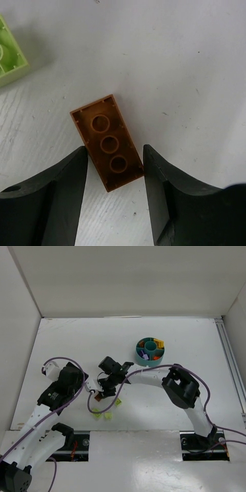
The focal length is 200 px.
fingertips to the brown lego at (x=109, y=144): 1.0cm
